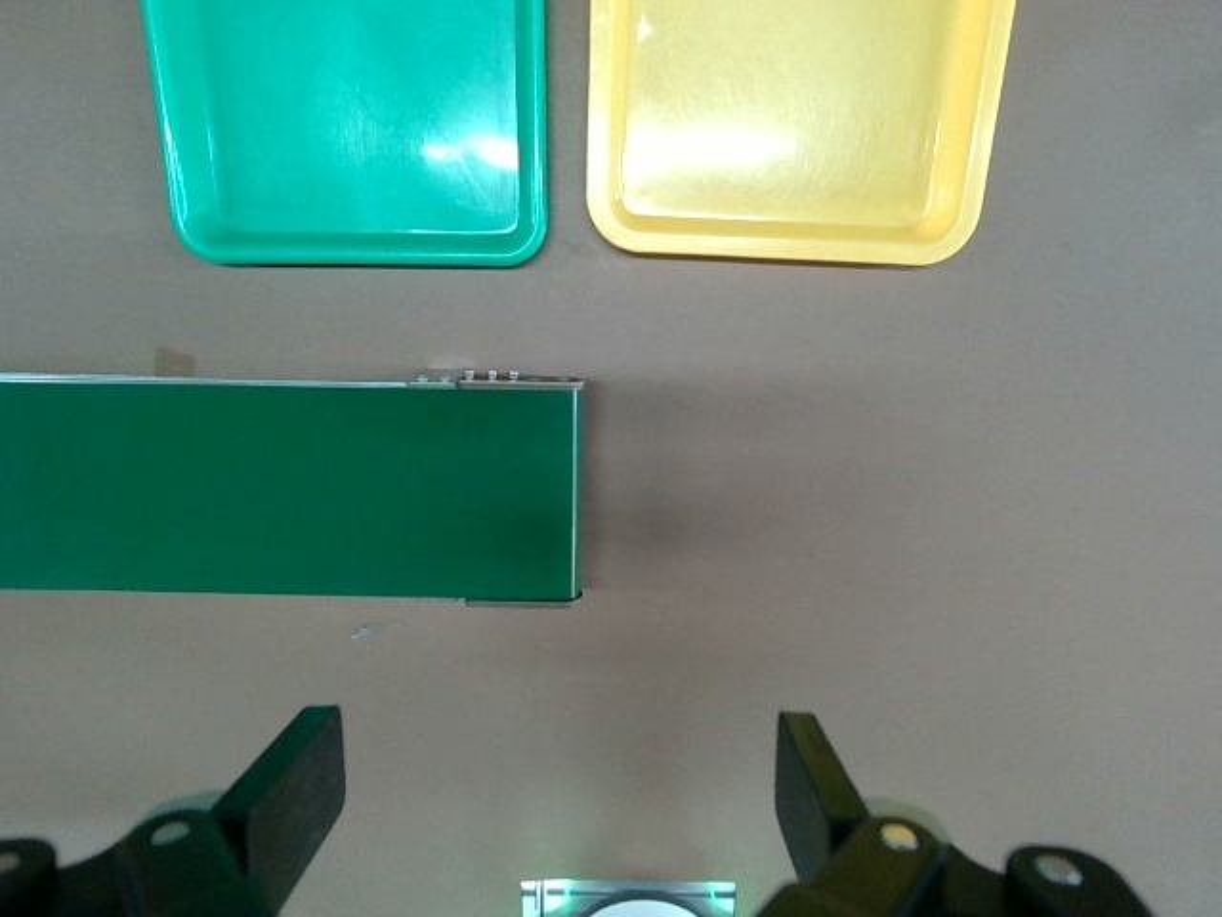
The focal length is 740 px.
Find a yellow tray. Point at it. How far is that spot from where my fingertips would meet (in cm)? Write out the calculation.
Where the fingertips would meet: at (567, 731), depth: about 16.4 cm
Yellow tray: at (766, 128), depth: about 50.2 cm
Forward = object depth - fingertip depth = 50.2 - 16.4 = 33.8 cm
Right of the fingertips: about 11.4 cm
Down from the fingertips: about -28.7 cm
Distance = sqrt(forward^2 + right^2 + down^2) = sqrt(33.8^2 + 11.4^2 + (-28.7)^2) = 45.8 cm
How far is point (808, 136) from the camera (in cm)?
50.4
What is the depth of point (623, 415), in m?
0.56
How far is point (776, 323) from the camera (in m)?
0.54
